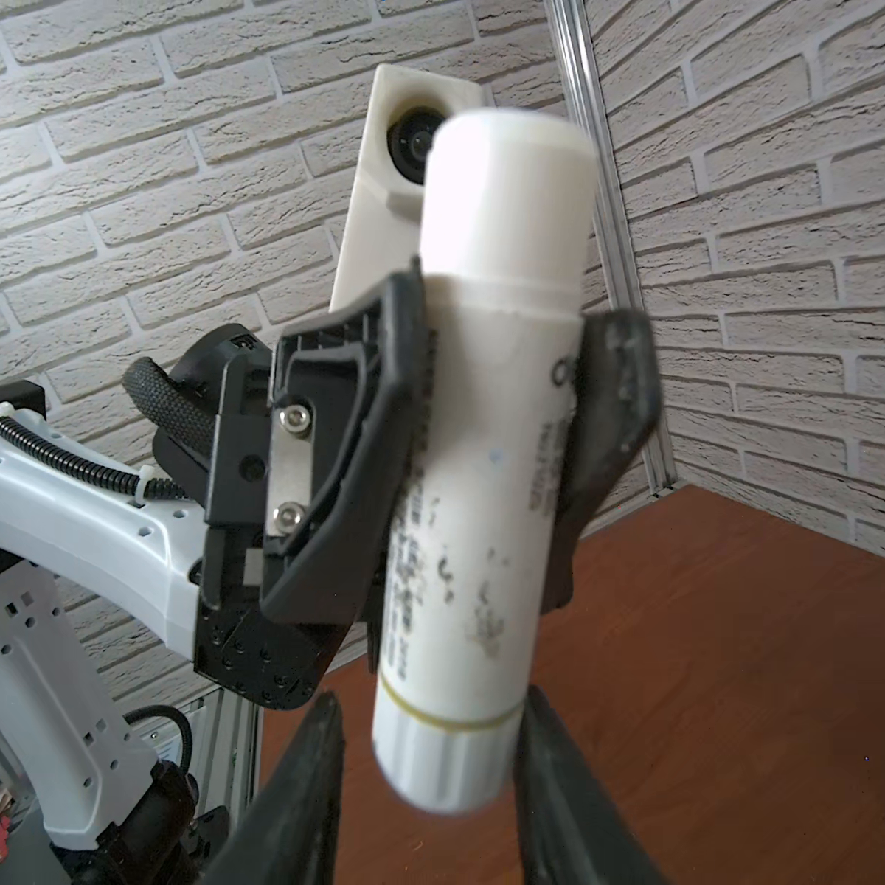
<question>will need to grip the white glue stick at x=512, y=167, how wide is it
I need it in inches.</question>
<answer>In reality, the white glue stick at x=512, y=167 is 0.8 inches wide.</answer>
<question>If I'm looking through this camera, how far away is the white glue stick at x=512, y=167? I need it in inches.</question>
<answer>The camera is separated from the white glue stick at x=512, y=167 by 2.3 inches.</answer>
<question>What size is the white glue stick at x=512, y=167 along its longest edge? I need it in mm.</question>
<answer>The longest visible dimension of the white glue stick at x=512, y=167 is 90 millimeters.</answer>
